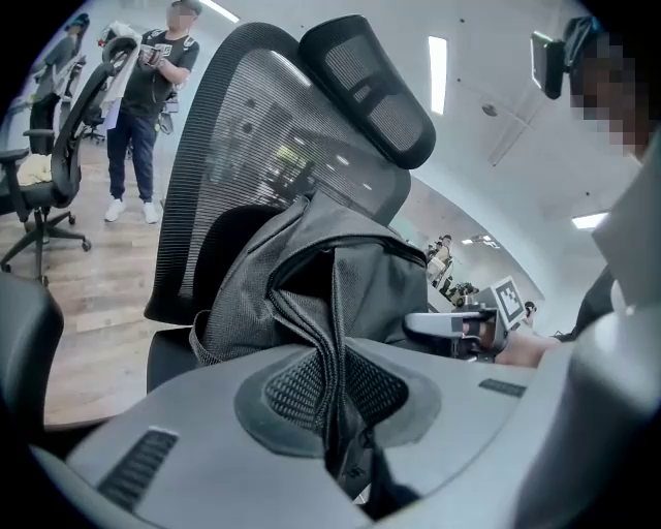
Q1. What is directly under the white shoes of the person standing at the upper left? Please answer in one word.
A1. Floor

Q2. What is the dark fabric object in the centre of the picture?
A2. A black bag

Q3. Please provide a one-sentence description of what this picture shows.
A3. The picture shows an indoor room with black mesh office chairs, a black bag in front of one of them, and several people nearby.

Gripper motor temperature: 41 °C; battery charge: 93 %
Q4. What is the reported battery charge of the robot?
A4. The reported battery charge is 93 %.

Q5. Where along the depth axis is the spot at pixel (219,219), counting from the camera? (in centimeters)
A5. 19.3

